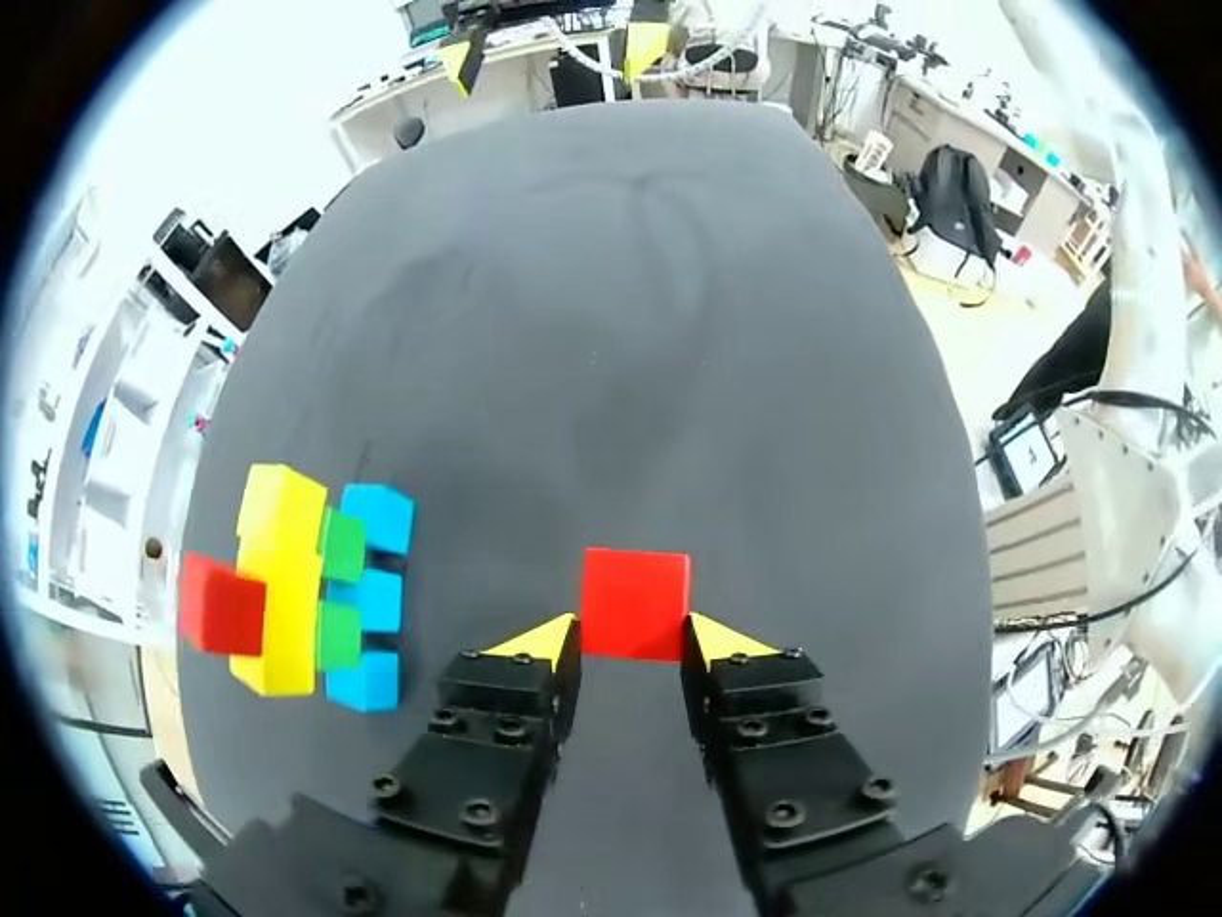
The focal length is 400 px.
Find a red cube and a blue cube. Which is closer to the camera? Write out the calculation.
Red cube: at (634, 591), depth: about 11.2 cm
Blue cube: at (367, 688), depth: about 14.1 cm
Depths: 11.2 < 14.1
Closer: red cube
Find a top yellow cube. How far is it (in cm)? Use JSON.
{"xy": [298, 507], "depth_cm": 12.2}
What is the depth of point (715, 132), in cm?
33.7
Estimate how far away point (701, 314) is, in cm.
23.3
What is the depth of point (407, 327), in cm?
25.4
